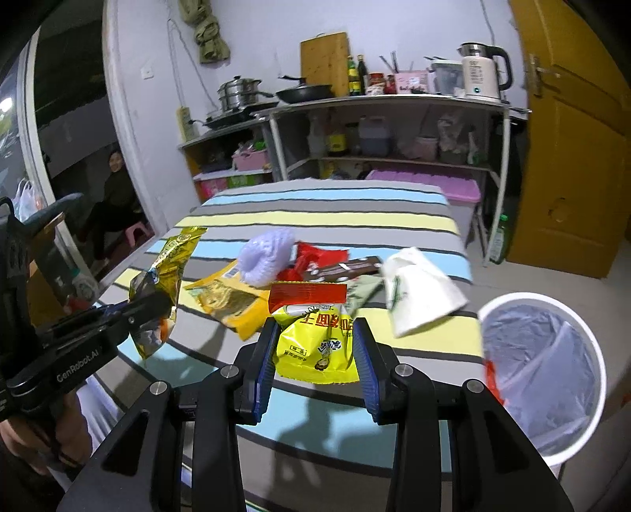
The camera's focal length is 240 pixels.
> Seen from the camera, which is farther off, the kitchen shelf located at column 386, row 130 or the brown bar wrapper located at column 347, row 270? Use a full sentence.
Of the kitchen shelf located at column 386, row 130 and the brown bar wrapper located at column 347, row 270, the one with the larger depth is the kitchen shelf.
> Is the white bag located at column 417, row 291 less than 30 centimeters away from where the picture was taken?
Yep.
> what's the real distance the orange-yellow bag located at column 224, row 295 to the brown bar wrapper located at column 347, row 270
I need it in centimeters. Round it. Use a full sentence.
A straight line from the orange-yellow bag located at column 224, row 295 to the brown bar wrapper located at column 347, row 270 would be 15 centimeters long.
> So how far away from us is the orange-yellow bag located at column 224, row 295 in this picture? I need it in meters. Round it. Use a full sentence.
The orange-yellow bag located at column 224, row 295 has a depth from the camera of 0.28 meters.
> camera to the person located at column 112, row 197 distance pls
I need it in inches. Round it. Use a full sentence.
From where the picture was taken, the person located at column 112, row 197 is about 59 inches away.
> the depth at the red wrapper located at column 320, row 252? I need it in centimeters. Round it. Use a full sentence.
From the viewpoint of this photo, the red wrapper located at column 320, row 252 is 31 centimeters away.
